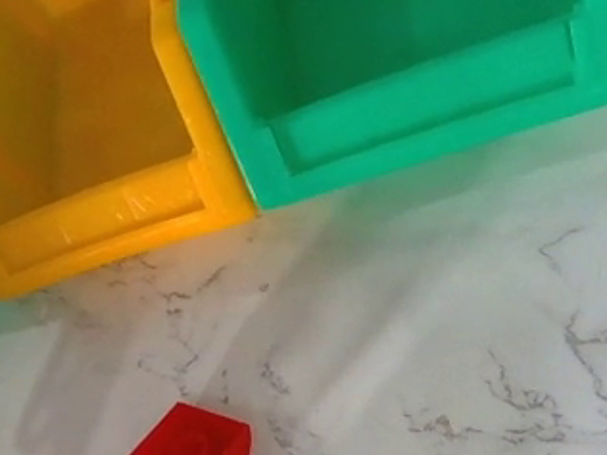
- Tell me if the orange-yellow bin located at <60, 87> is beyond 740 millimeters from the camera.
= no
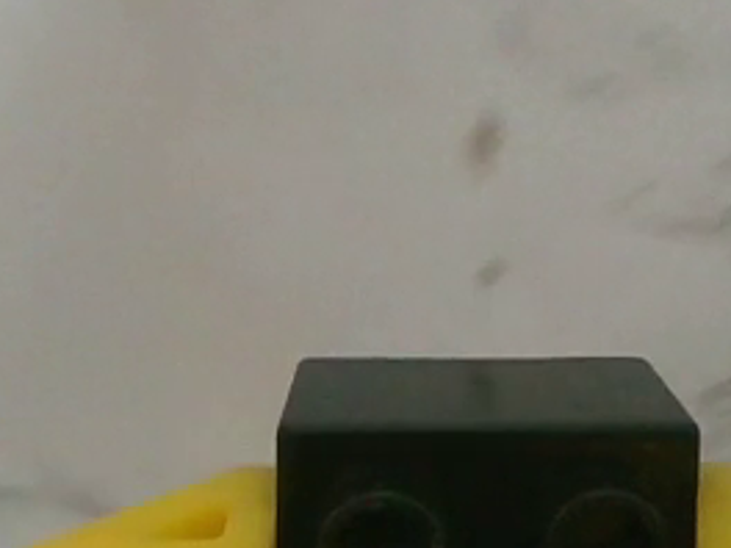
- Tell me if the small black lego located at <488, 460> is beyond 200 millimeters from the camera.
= no
